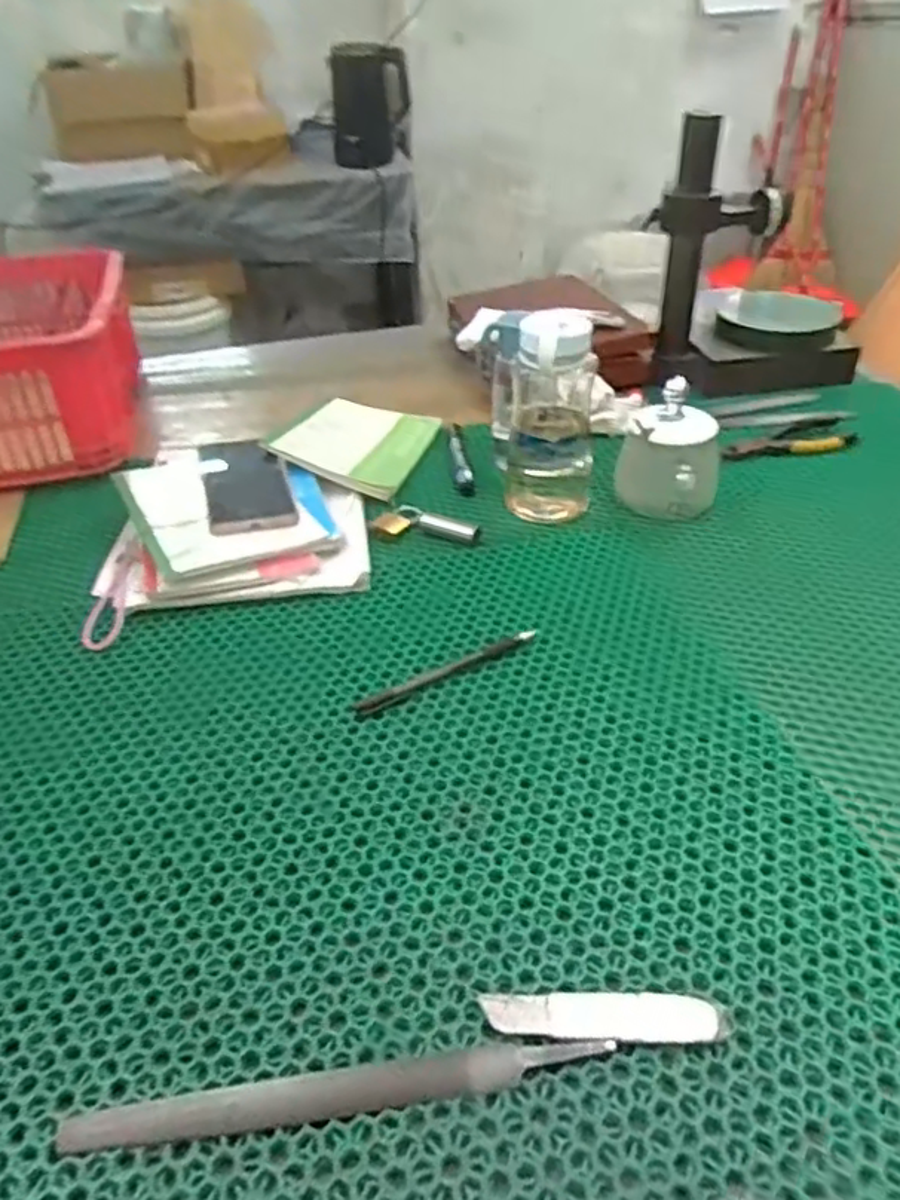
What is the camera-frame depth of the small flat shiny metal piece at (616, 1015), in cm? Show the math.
Edge pixels: (483, 1013), (723, 1020)
True size across the line of sight ≈ 11.4 cm
Size in pixels = √((723 − 483)² + (1020 − 1013)²) = 240 px
Focal length ≈ 840 px
Depth = focal length × true size / size in pixels = 840 × 11.4 / 240 = 39.9 cm
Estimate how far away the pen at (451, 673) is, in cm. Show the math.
Edge pixels: (355, 712), (536, 633)
True size across the line of sight ≈ 14.5 cm
Size in pixels = √((536 − 355)² + (712 − 633)²) = 197 px
Depth = focal length × true size / size in pixels = 840 × 14.5 / 197 = 61.8 cm
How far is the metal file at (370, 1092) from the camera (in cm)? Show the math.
Edge pixels: (56, 1141), (618, 1046)
True size across the line of sight ≈ 25.6 cm
Size in pixels = √((618 − 56)² + (1141 − 1046)²) = 570 px
Depth = focal length × true size / size in pixels = 840 × 25.6 / 570 = 37.7 cm
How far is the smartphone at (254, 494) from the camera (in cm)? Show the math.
Edge pixels: (242, 441), (255, 530)
True size across the line of sight ≈ 8.6 cm
Size in pixels = √((255 − 242)² + (530 − 441)²) = 90 px
Depth = focal length × true size / size in pixels = 840 × 8.6 / 90 = 80.3 cm
